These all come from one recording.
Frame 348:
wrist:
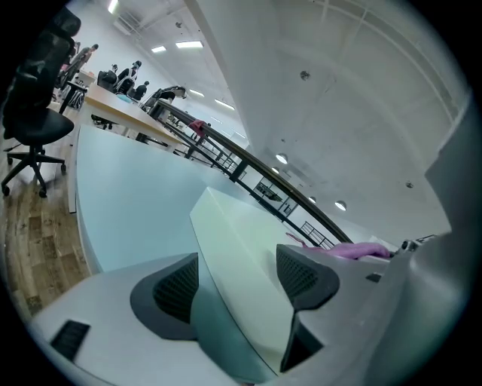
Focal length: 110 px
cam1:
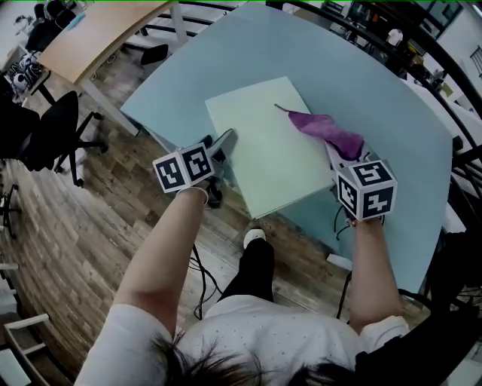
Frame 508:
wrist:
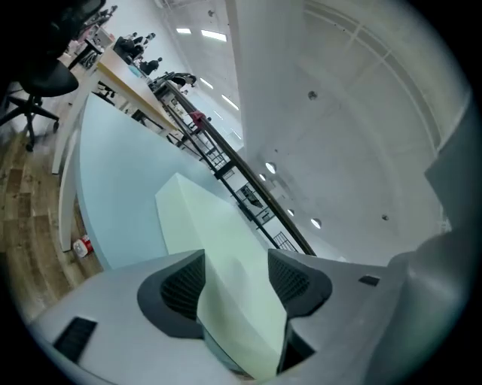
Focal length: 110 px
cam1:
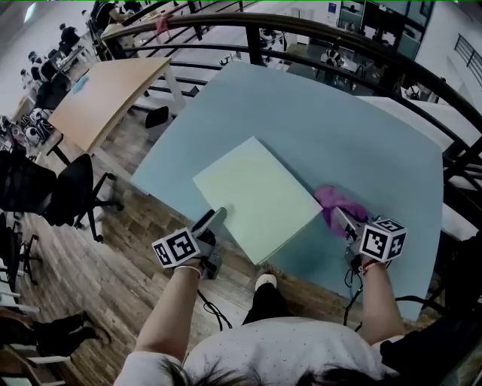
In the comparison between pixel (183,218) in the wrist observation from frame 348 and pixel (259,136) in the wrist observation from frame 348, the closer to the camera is pixel (183,218) in the wrist observation from frame 348.
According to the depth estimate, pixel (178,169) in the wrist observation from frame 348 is 0.32 m from the camera.
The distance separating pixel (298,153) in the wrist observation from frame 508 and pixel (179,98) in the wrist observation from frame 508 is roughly 4.13 m.
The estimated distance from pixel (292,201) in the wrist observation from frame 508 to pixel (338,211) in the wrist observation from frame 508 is 3.41 m.
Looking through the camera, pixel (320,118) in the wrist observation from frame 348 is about 2.52 m away.
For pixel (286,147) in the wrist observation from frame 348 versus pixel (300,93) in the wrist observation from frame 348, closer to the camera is pixel (300,93) in the wrist observation from frame 348.
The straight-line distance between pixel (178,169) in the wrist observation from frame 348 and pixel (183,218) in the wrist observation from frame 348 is 0.21 m.
